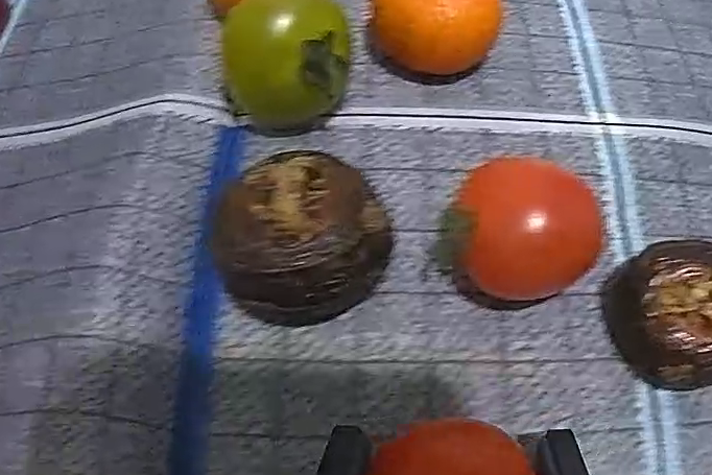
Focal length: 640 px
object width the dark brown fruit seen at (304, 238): 1.4 inches.
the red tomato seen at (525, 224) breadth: 1.3 inches.
